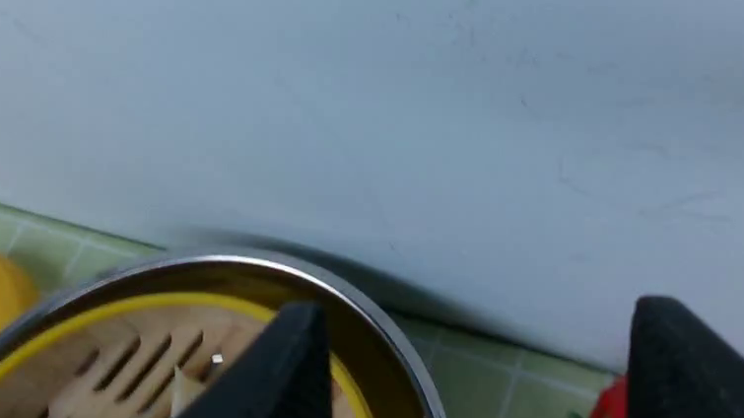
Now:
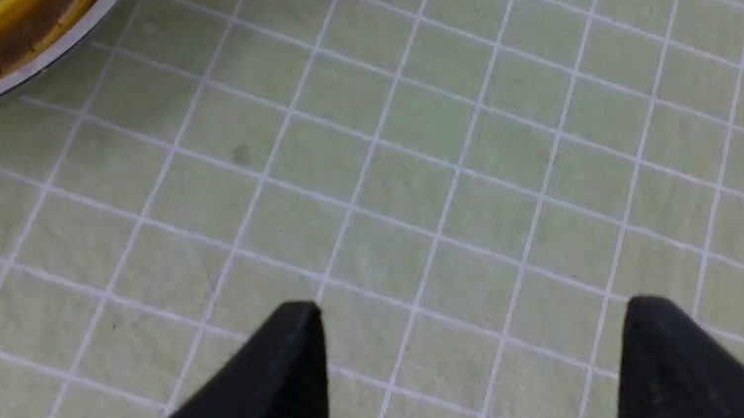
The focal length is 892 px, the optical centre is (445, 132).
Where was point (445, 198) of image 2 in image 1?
out of view
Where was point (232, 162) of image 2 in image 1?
out of view
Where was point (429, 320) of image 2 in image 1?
out of view
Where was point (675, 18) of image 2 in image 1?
out of view
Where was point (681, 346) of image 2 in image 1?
on the gripper
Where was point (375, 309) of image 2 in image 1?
out of view
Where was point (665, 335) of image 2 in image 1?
on the gripper
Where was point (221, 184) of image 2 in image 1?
out of view
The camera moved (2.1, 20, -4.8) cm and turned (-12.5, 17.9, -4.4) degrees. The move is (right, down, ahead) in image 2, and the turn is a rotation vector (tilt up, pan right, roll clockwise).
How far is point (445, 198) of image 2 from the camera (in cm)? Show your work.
Match in image 1: out of view, so can't triangulate
Depth by eye ≈ 47.9 cm
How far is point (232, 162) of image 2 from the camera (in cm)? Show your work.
Match in image 1: out of view, so can't triangulate
Depth by eye ≈ 46.6 cm
